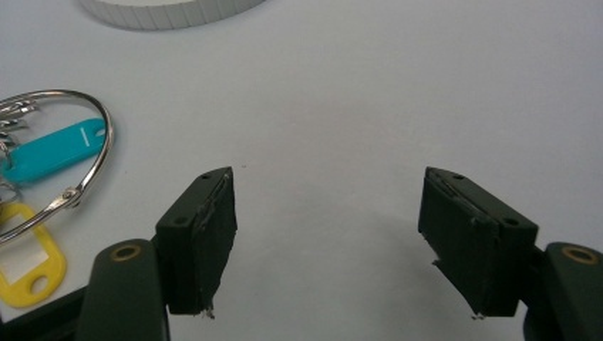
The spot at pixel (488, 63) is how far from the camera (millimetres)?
approximately 165 millimetres
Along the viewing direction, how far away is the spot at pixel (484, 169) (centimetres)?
approximately 13.3 centimetres
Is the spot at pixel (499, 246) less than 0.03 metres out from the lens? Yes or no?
no
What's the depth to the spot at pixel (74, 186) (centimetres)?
approximately 13.7 centimetres
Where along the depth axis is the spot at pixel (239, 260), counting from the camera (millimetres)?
approximately 118 millimetres
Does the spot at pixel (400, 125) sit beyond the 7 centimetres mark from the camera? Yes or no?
yes
